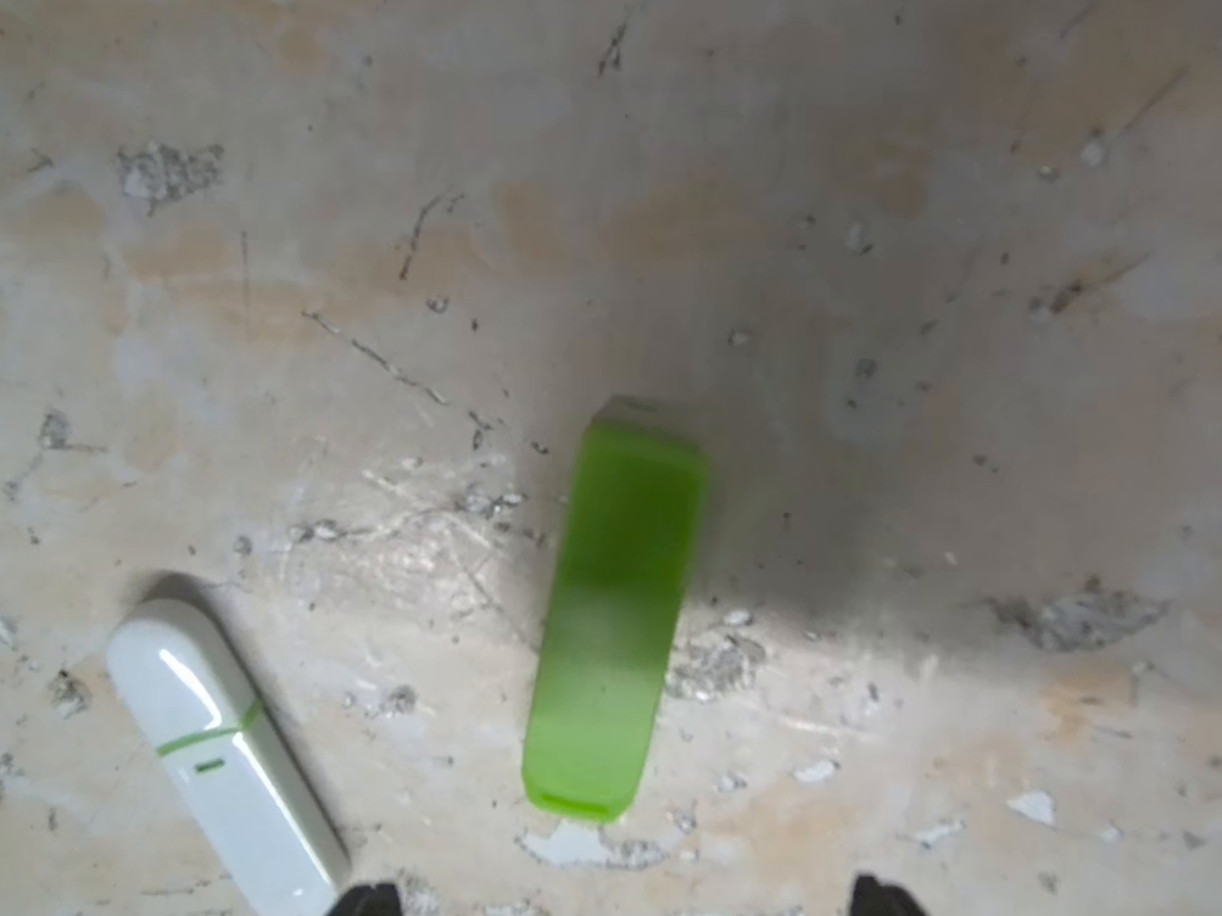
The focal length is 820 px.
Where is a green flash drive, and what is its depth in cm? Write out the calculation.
Pixel: (608, 615)
Edge pixels: (567, 816), (652, 427)
Apparent size = sqrt((652 - 567)^2 + (816 - 427)^2) = 398 px
Actual size: about 5.6 cm
Distance = focal length * actual size / apparent size = 820 * 5.6 / 398 = 11.5 cm
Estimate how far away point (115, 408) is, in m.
0.117
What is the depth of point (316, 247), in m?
0.108
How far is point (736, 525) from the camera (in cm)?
11.6
